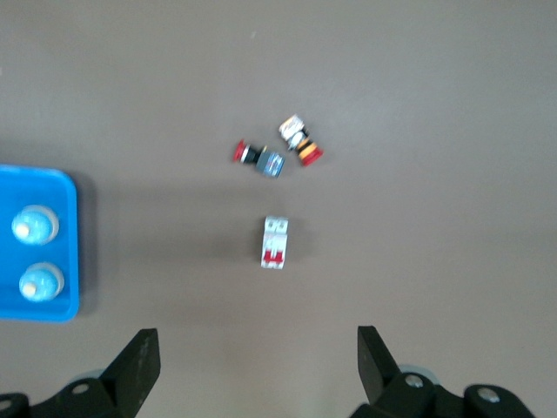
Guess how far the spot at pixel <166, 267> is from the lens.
It's about 59.3 centimeters away.
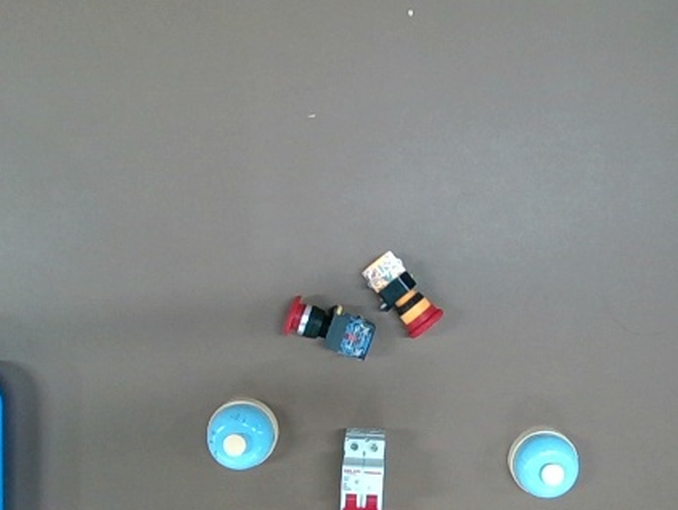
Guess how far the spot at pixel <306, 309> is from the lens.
It's about 55.4 centimeters away.
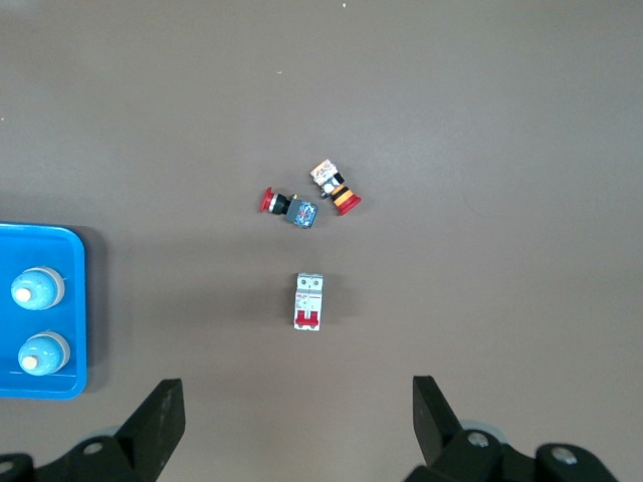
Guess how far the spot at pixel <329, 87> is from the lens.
It's about 55.2 centimeters away.
